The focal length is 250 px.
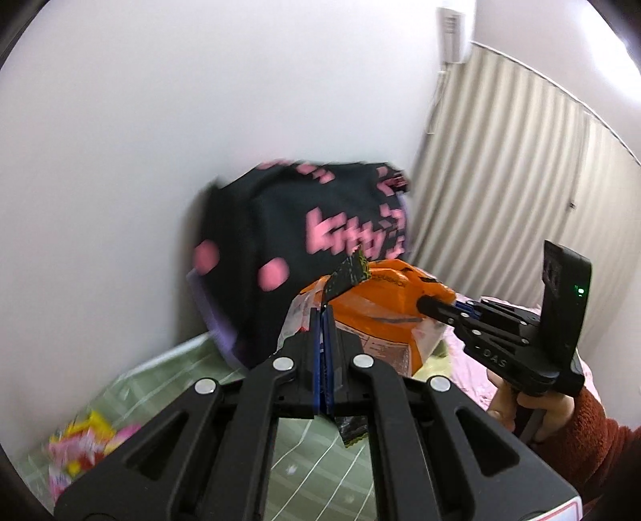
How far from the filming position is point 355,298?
8.75 inches

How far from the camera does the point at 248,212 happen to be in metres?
0.28

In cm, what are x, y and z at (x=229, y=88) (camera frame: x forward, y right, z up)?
(22.9, -10.5, 20.0)

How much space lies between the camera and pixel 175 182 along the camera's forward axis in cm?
23.3

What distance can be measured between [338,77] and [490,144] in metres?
1.79

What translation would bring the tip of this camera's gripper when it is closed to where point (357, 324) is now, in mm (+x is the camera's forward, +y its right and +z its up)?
(94, 38, -29)

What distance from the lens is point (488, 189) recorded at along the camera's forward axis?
159.9cm

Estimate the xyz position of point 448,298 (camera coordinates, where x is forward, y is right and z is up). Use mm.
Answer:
(208, 123, -39)

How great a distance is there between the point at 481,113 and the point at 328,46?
6.076 feet

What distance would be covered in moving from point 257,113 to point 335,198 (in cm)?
20.9

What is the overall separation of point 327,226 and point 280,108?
0.675 ft

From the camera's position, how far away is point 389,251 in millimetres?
840

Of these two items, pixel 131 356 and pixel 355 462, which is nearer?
pixel 131 356

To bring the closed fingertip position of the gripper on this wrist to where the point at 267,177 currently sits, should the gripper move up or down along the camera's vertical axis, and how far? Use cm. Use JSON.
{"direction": "up", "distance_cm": 13.3}

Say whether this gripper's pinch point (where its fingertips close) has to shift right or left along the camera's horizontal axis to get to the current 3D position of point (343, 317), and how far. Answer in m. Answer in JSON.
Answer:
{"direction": "right", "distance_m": 0.025}

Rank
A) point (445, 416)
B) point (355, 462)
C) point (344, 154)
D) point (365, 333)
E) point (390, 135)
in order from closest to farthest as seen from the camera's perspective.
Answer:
1. point (445, 416)
2. point (365, 333)
3. point (355, 462)
4. point (344, 154)
5. point (390, 135)

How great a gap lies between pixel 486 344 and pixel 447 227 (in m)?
2.02

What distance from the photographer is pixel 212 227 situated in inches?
10.70

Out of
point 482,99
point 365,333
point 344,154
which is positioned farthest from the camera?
point 482,99

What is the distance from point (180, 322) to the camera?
0.32 metres

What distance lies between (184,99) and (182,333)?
1.065 feet

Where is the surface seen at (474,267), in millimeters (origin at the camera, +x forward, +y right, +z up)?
(1840, 1370, -89)

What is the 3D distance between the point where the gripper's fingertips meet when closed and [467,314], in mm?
146

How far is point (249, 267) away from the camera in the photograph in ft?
0.95

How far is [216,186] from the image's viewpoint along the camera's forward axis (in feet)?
0.85

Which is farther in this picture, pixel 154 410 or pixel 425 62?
pixel 425 62

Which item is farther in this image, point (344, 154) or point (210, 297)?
point (344, 154)
